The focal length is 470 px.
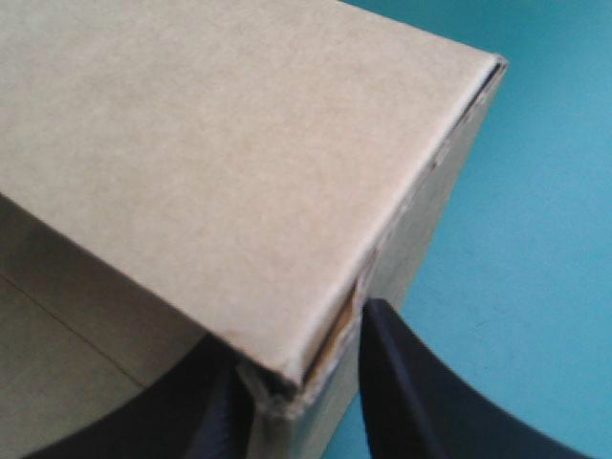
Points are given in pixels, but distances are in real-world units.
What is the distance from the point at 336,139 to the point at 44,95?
76 millimetres

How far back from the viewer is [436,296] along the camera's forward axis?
26.8 centimetres

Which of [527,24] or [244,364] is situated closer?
[244,364]

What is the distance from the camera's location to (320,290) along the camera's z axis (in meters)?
0.089

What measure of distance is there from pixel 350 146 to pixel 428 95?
0.028 meters

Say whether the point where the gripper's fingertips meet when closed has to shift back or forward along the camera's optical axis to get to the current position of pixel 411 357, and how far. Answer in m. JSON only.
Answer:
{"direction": "back", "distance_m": 0.033}

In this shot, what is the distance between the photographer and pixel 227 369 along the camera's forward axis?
3.32 inches

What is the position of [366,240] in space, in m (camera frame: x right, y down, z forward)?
(0.013, 0.007, 0.097)

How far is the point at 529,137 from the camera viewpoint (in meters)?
0.322

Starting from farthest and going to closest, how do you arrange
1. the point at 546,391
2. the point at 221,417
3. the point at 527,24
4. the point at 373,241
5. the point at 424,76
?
the point at 527,24 → the point at 546,391 → the point at 424,76 → the point at 373,241 → the point at 221,417

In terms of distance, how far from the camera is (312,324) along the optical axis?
86mm

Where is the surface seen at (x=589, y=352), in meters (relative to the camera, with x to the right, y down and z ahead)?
(0.150, 0.077, 0.251)

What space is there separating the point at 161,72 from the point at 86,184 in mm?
39

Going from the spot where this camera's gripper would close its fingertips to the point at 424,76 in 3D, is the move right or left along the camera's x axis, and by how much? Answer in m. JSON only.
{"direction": "right", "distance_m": 0.031}

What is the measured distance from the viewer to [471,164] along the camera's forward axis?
31.2cm

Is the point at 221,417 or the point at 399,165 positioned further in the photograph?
the point at 399,165

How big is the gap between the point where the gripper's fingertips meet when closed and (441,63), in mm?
80

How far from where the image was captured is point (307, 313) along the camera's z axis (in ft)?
0.284

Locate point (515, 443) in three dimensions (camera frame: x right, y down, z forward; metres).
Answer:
(0.028, 0.031, 0.063)

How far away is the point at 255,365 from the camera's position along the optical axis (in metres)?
0.084

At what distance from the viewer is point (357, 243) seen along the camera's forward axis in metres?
0.096

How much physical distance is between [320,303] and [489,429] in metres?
0.034

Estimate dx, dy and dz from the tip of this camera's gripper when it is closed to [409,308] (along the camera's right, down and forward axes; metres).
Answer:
(0.057, 0.025, 0.143)

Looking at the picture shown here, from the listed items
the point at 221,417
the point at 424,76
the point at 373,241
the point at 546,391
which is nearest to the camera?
the point at 221,417

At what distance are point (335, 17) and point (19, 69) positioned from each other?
89mm

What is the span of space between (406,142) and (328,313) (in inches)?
1.87
